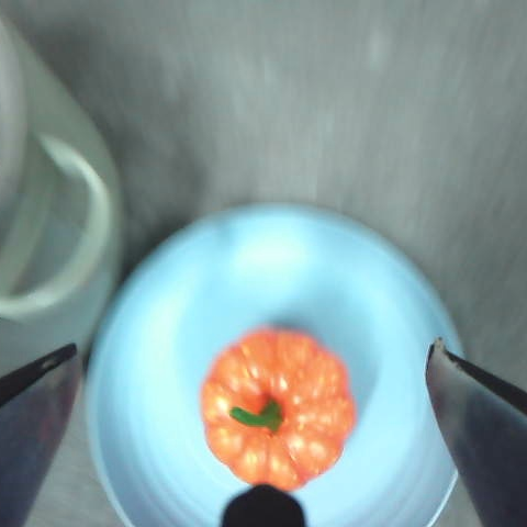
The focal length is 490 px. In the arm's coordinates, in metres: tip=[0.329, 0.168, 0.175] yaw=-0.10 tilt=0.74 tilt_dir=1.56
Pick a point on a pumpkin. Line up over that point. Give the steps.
Pumpkin: at (277, 407)
Spot straight below the gripper: (271, 398)
Gap right in the image ≈ 0.003 m
Gap up in the image ≈ -0.005 m
Image right, in the arm's axes = (cos(yaw), sin(yaw)) = (cos(-0.10), sin(-0.10)) = (0.995, -0.100)
Image up, in the arm's axes = (-sin(yaw), cos(yaw)) = (0.100, 0.995)
Move = gap right * image right + gap up * image up = 0.003 * (0.995, -0.100) + (-0.005) * (0.100, 0.995) = (0.002, -0.005) m
Target = tip + move = (0.329, 0.168) + (0.002, -0.005) = (0.331, 0.163) m
Length of the move = sqrt(0.002^2 + (-0.005)^2) = 0.005 m
Lined up already (within 0.02 m)? 0.005 < 0.02, so yes
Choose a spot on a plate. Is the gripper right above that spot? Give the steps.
Plate: at (247, 265)
Spot straight below the gripper: (271, 398)
Gap right in the image ≈ -0.016 m
Gap up in the image ≈ 0.085 m
Image right, in the arm's axes = (cos(yaw), sin(yaw)) = (cos(-0.10), sin(-0.10)) = (0.995, -0.100)
Image up, in the arm's axes = (-sin(yaw), cos(yaw)) = (0.100, 0.995)
Move = gap right * image right + gap up * image up = -0.016 * (0.995, -0.100) + 0.085 * (0.100, 0.995) = (-0.007, 0.086) m
Target = tip + move = (0.329, 0.168) + (-0.007, 0.086) = (0.322, 0.254) m
Length of the move = sqrt((-0.007)^2 + 0.086^2) = 0.086 m
Lined up (within 0.02 m)? 0.086 >= 0.02, so no
